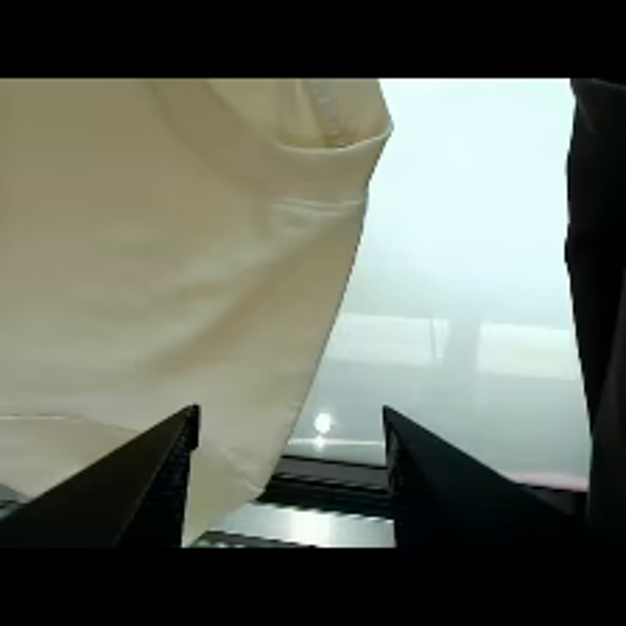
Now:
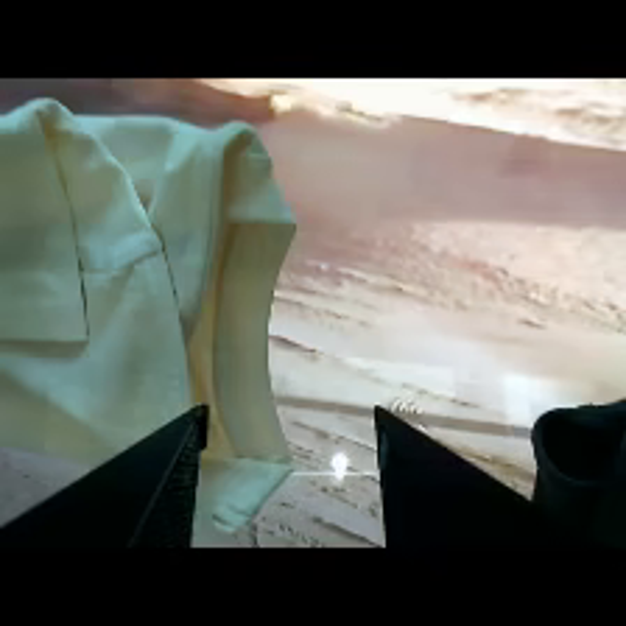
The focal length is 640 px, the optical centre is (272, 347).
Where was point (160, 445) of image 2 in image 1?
on the gripper
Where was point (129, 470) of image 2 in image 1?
on the gripper
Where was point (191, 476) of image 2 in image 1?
on the gripper
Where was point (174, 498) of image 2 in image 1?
on the gripper
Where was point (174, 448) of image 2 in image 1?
on the gripper
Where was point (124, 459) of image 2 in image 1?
on the gripper
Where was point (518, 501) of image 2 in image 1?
on the gripper
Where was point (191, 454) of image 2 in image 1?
on the gripper
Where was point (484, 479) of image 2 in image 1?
on the gripper
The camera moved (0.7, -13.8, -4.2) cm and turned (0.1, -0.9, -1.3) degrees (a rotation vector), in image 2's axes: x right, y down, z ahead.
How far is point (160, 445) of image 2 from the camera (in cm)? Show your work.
Match in image 1: it moves with the camera, so can't triangulate
Depth by eye ≈ 13.7 cm
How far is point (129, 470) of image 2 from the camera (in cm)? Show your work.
Match in image 1: it moves with the camera, so can't triangulate
Depth by eye ≈ 12.3 cm
